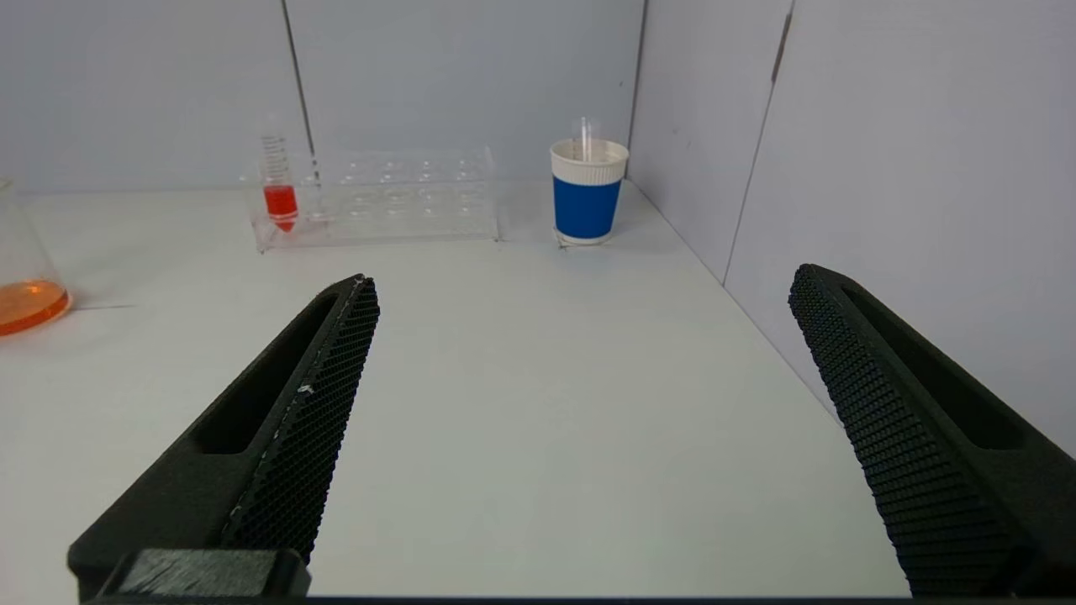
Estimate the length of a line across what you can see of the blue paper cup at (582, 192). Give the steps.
Real size ≈ 6.3 cm
Edge pixels: (554, 192), (619, 192)
Size in the image = 619 - 554 = 65 px
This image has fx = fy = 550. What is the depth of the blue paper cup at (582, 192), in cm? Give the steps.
Depth = focal length * real size / size in the image = 550 * 6.3 / 65 = 53.3 cm
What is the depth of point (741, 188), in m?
0.459
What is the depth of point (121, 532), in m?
0.065
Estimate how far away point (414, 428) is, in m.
0.343
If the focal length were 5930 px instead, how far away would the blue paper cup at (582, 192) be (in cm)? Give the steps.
Depth = focal length * real size / size in the image = 5930 * 6.3 / 65 = 574.8 cm
